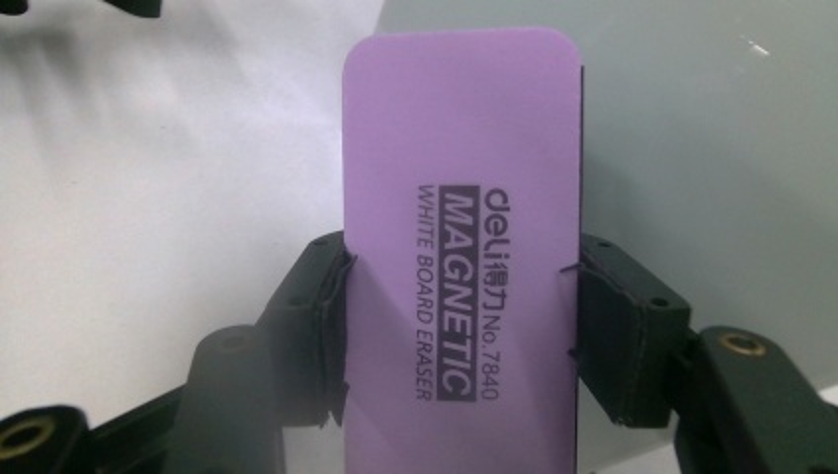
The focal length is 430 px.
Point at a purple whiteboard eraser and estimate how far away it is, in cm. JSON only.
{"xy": [463, 97], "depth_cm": 8.3}
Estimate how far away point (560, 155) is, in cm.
8.1
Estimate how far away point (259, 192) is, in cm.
23.3
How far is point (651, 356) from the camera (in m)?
0.07
